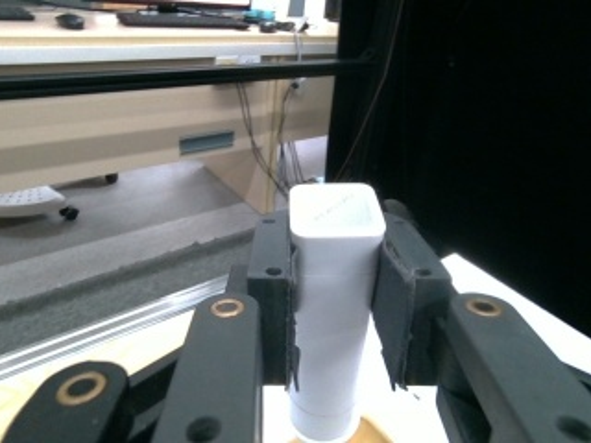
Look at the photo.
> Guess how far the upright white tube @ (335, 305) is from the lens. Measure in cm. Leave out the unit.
9.9
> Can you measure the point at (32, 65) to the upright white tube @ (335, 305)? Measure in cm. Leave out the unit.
119.0
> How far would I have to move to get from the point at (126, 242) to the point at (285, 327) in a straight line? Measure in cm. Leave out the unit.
158.0
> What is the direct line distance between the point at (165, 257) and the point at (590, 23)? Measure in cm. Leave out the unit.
142.4
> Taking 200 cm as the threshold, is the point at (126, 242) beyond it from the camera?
No
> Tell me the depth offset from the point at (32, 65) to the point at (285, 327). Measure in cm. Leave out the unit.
-91.0
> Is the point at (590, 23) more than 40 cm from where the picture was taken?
Yes
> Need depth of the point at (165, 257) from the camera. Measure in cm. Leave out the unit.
146.5
